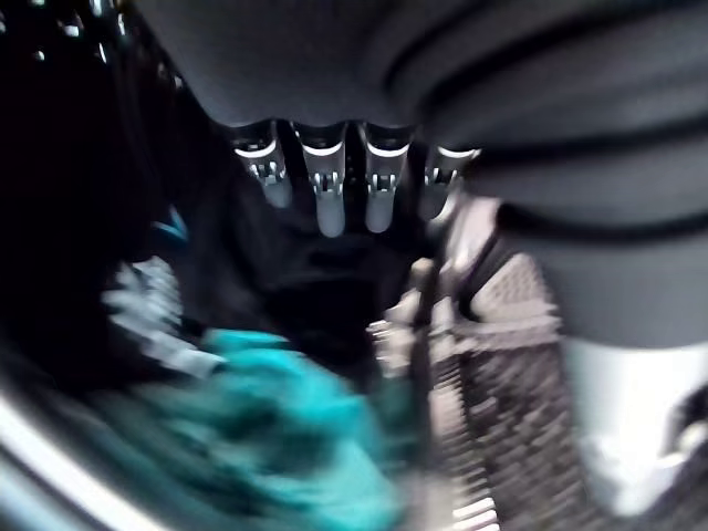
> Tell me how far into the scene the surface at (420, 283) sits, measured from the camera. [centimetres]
15.3 cm.
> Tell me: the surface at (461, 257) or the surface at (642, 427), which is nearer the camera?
The surface at (642, 427).
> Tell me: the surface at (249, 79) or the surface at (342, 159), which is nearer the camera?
The surface at (249, 79).
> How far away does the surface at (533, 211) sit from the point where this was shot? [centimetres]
6.3 cm.
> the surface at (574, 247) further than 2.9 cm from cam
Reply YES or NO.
YES.
